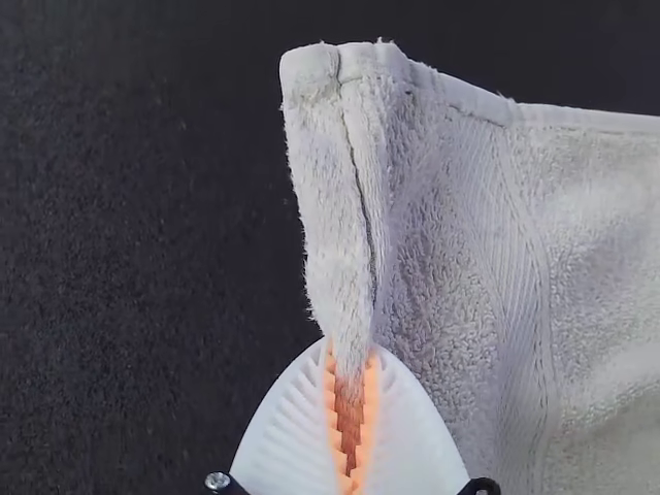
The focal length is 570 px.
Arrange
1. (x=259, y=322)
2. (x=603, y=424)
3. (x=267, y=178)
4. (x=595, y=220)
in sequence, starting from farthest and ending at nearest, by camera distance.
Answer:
(x=267, y=178)
(x=259, y=322)
(x=595, y=220)
(x=603, y=424)

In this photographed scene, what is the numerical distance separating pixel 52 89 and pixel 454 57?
0.600 feet

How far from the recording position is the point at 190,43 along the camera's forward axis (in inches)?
8.89

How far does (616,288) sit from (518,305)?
34 millimetres

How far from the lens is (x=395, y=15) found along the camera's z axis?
239mm

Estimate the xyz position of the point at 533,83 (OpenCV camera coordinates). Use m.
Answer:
(0.078, -0.077, 0.229)

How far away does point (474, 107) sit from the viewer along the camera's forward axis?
6.55 inches

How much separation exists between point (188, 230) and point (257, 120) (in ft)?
0.17

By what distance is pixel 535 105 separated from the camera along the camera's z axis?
0.576ft

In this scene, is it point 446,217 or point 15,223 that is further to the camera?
point 15,223

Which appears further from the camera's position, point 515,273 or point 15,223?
point 15,223

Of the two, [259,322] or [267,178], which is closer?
[259,322]

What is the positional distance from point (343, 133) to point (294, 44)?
0.11m

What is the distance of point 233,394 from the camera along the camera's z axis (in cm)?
16.9

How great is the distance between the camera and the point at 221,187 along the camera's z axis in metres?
0.20

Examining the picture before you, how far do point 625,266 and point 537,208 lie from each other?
0.110 ft

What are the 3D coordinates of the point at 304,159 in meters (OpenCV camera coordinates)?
(-0.012, -0.024, 0.136)

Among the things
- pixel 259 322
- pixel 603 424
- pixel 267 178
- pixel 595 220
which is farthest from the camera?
pixel 267 178

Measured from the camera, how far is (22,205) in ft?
0.62

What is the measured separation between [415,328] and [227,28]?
16.6 cm

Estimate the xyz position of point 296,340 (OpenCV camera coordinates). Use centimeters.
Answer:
(-1.9, 2.6, 17.8)

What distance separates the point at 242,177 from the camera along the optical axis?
20.0 cm

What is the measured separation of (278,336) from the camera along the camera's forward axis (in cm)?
17.8
